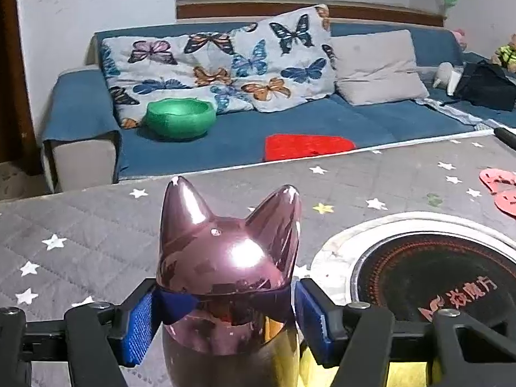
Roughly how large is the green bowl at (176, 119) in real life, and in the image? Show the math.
Actual span ≈ 25.5 cm
Opposite edges: (144, 119), (215, 119)
Span in pixels = 215 − 144 = 71 px
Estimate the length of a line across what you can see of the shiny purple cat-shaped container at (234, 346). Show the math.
Actual span ≈ 4.3 cm
Opposite edges: (160, 288), (290, 290)
Span in pixels = √((290 − 160)² + (290 − 288)²) = 130 px
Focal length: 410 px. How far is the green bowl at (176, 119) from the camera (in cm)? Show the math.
Depth = focal length × actual span / span in pixels = 410 × 25.5 / 71 = 147.3 cm
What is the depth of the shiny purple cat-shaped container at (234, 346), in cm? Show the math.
Depth = focal length × actual span / span in pixels = 410 × 4.3 / 130 = 13.6 cm
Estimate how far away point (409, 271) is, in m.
0.403
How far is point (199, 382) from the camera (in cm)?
13.6
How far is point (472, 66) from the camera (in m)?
2.034
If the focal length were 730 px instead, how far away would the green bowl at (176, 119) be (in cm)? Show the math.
Depth = focal length × actual span / span in pixels = 730 × 25.5 / 71 = 262.2 cm
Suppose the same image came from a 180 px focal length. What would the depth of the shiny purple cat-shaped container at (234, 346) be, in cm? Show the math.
Depth = focal length × actual span / span in pixels = 180 × 4.3 / 130 = 6.0 cm
